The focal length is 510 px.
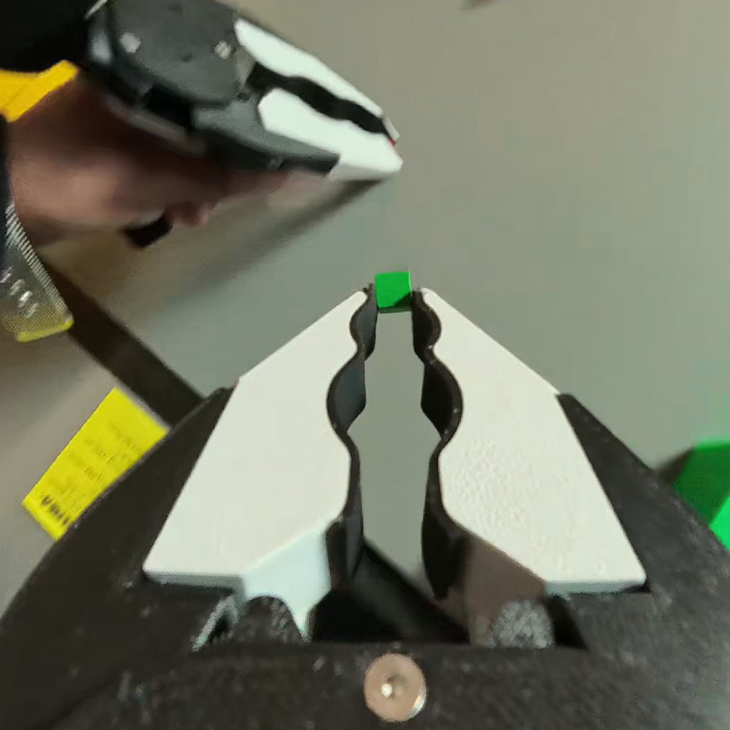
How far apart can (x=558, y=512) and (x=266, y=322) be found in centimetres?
23.7

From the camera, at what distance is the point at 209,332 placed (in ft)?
0.969

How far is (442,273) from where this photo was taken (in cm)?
27.2

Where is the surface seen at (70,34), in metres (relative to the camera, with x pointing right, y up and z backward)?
(-0.097, 0.110, -0.169)

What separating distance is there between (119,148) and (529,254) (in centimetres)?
19.7

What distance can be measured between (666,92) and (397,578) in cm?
29.6

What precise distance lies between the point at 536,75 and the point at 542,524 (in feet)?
0.973

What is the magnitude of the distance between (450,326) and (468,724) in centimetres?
7.7

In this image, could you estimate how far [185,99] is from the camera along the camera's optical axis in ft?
0.601

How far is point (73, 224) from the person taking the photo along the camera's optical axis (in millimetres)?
217

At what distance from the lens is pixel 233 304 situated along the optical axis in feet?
0.969

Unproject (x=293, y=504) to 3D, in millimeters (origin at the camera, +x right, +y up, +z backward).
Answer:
(-10, -20, -75)

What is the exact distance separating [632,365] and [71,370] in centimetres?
31.0

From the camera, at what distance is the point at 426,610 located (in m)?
0.241

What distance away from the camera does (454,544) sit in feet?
0.235

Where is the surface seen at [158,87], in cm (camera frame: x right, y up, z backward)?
(-7.2, 9.8, -17.9)

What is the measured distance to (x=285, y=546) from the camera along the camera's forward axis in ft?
0.227

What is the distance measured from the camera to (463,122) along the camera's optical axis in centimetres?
28.7
